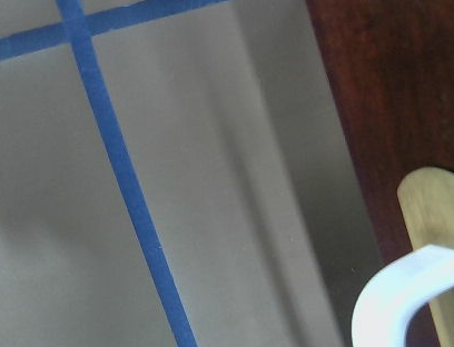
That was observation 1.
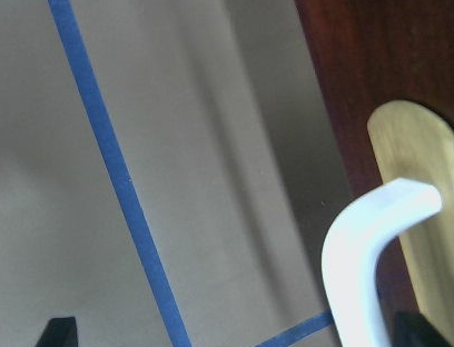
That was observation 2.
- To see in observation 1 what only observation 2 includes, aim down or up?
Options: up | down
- down
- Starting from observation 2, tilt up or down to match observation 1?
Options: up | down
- up
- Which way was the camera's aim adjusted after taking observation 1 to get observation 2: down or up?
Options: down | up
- down
